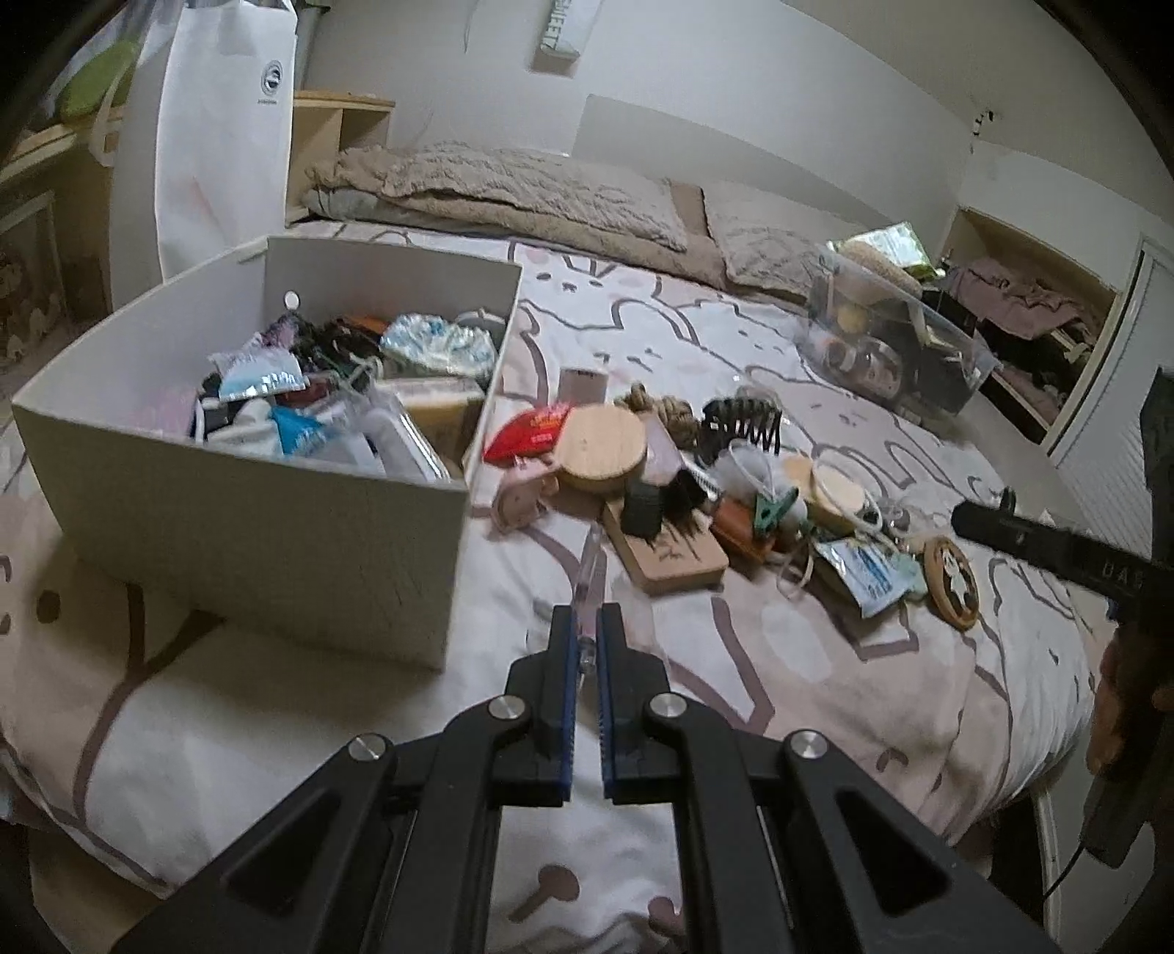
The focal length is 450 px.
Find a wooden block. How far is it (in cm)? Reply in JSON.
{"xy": [679, 561], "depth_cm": 26.9}
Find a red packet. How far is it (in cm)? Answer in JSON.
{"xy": [527, 435], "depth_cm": 31.7}
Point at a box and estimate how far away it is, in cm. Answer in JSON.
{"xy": [870, 336], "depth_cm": 59.7}
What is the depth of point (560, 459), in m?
0.289
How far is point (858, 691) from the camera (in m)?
0.228
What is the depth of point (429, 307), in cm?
36.5
